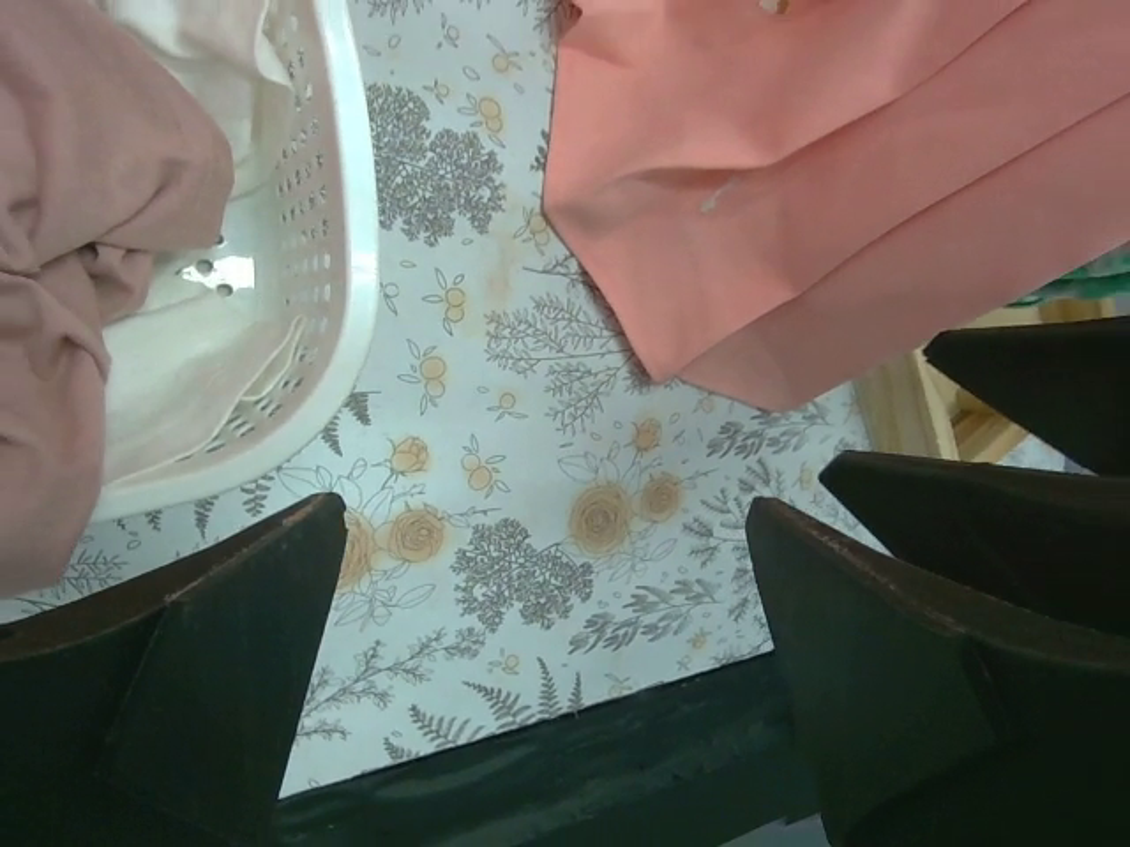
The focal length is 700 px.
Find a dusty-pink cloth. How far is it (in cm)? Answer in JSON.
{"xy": [767, 154], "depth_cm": 34.5}
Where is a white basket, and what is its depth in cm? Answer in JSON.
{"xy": [308, 224], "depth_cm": 26.2}
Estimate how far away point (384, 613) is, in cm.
33.8
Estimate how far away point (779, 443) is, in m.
0.452
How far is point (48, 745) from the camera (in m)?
0.063
